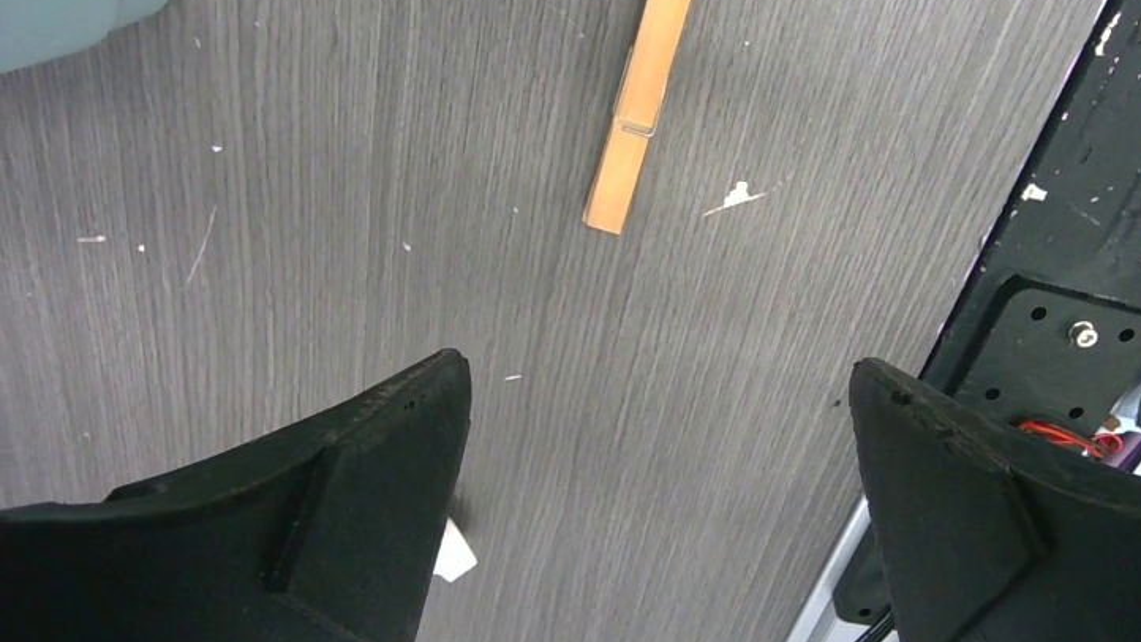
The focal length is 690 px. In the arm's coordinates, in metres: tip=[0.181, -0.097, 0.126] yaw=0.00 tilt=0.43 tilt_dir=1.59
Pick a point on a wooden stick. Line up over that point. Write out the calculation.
Wooden stick: pixel (648, 75)
Going straight down, the gripper lands at: (665, 199)
Gap right in the picture ~ -0.005 m
Gap up in the picture ~ 0.047 m
Picture right, in the arm's axes = (cos(yaw), sin(yaw)) = (cos(0.00), sin(0.00)) = (1.000, 0.000)
Picture up, in the arm's axes = (-sin(yaw), cos(yaw)) = (0.000, 1.000)
Move = gap right * picture right + gap up * picture up = -0.005 * (1.000, 0.000) + 0.047 * (0.000, 1.000) = (-0.005, 0.047) m
New position = tip + move = (0.181, -0.097) + (-0.005, 0.047) = (0.176, -0.050) m
Distance to move = sqrt((-0.005)**2 + 0.047**2) = 0.047 m
Lined up already (within 0.02 m)? 0.047 >= 0.02, so no
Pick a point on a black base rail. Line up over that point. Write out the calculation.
Black base rail: pixel (1138, 171)
Going straight down, the gripper lands at: (665, 199)
Gap right in the picture ~ 0.175 m
Gap up in the picture ~ 0.011 m
Picture right, in the arm's axes = (cos(yaw), sin(yaw)) = (cos(0.00), sin(0.00)) = (1.000, 0.000)
Picture up, in the arm's axes = (-sin(yaw), cos(yaw)) = (0.000, 1.000)
Move = gap right * picture right + gap up * picture up = 0.175 * (1.000, 0.000) + 0.011 * (0.000, 1.000) = (0.175, 0.011) m
New position = tip + move = (0.181, -0.097) + (0.175, 0.011) = (0.356, -0.086) m
Distance to move = sqrt(0.175**2 + 0.011**2) = 0.175 m
Lined up already (within 0.02 m)? 0.175 >= 0.02, so no
